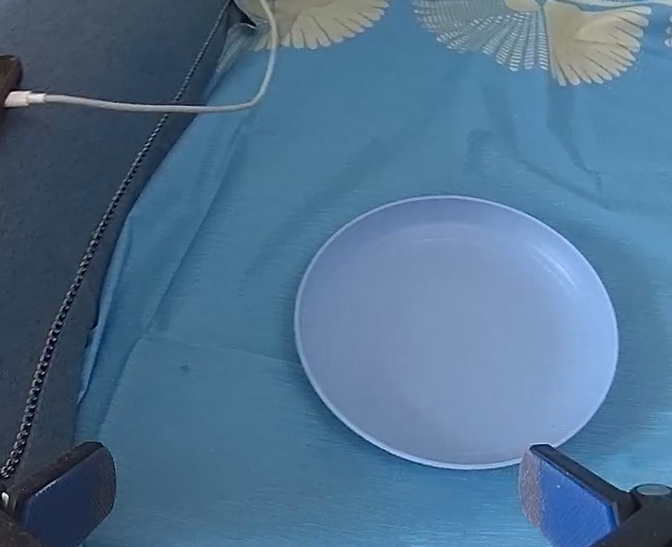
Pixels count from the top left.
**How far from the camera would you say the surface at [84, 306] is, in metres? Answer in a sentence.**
Seen from the camera, the surface at [84, 306] lies at a depth of 0.380 metres.

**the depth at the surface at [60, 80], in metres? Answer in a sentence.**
The surface at [60, 80] is at a depth of 0.359 metres.

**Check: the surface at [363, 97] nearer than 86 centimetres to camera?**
yes

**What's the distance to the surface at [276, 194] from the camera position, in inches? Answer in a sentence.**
The surface at [276, 194] sits 18.1 inches from the camera.

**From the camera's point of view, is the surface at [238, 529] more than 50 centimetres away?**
no

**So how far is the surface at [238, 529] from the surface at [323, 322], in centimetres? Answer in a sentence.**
The Euclidean distance from the surface at [238, 529] to the surface at [323, 322] measures 13.1 centimetres.

